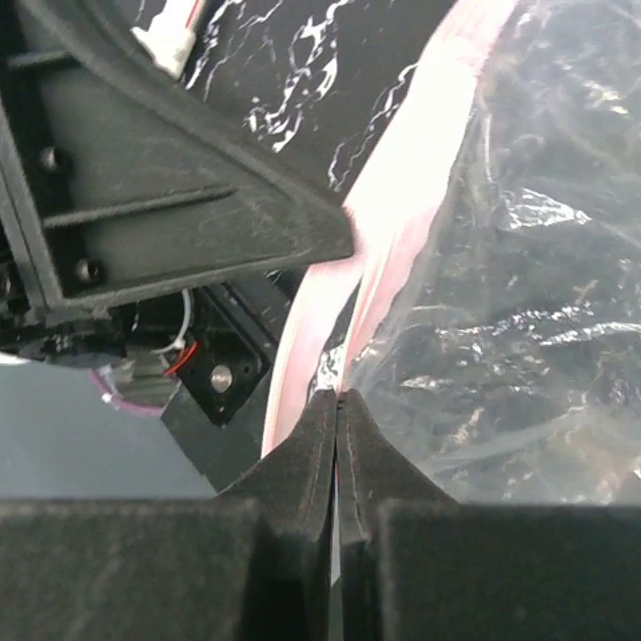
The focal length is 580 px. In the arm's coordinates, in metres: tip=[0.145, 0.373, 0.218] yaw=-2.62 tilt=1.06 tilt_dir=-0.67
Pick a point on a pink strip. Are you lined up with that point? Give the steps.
Pink strip: pixel (405, 214)
Spot straight below the gripper: (540, 380)
Offset right in the image ≈ 0.021 m, ignoring height (the point only appears left of the landing spot because of the viewpoint)
Offset up in the image ≈ 0.045 m
Image right, in the arm's axes = (cos(yaw), sin(yaw)) = (cos(-2.62), sin(-2.62)) = (-0.867, -0.498)
Image up, in the arm's axes = (-sin(yaw), cos(yaw)) = (0.498, -0.867)
Move = offset right × image right + offset up × image up = 0.021 × (-0.867, -0.498) + 0.045 × (0.498, -0.867) = (0.004, -0.049) m
Target = tip + move = (0.145, 0.373) + (0.004, -0.049) = (0.149, 0.324) m
Length of the move = √(0.004² + (-0.049)²) = 0.049 m
Lined up (within 0.02 m)? 0.049 ≥ 0.02, so no
